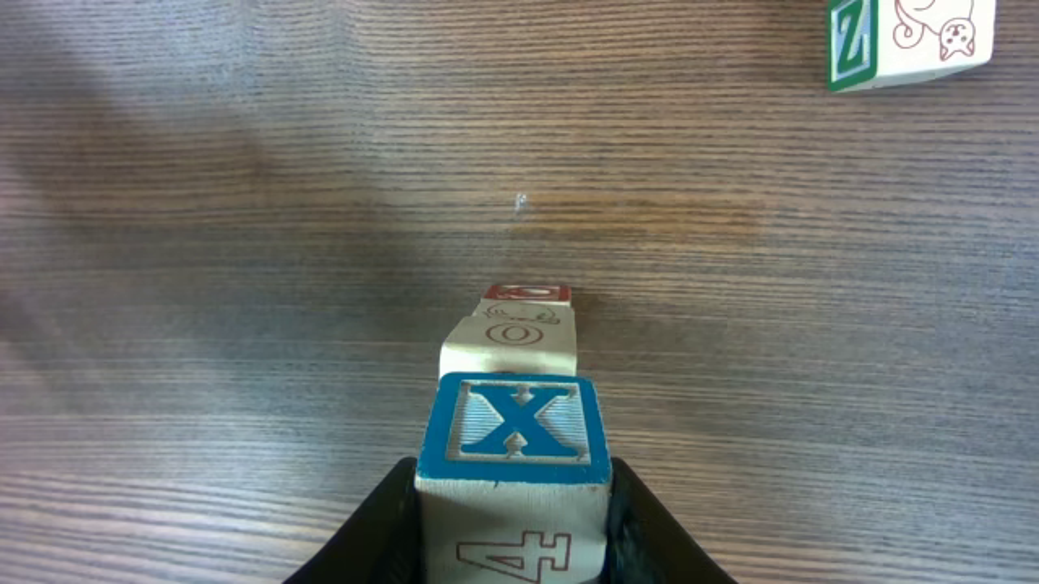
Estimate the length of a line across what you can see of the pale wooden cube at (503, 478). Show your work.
Real size ≈ 2.9 cm
Edge pixels: (416, 478), (611, 478)
Size in the image = 611 - 416 = 195 px
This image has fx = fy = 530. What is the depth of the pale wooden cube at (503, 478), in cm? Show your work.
Distance = focal length * real size / size in the image = 530 * 2.9 / 195 = 7.9 cm
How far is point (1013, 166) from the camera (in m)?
0.18
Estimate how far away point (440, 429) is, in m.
0.09
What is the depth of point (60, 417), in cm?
23.9
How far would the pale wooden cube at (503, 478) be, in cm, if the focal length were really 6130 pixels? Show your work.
Distance = focal length * real size / size in the image = 6130 * 2.9 / 195 = 91.2 cm
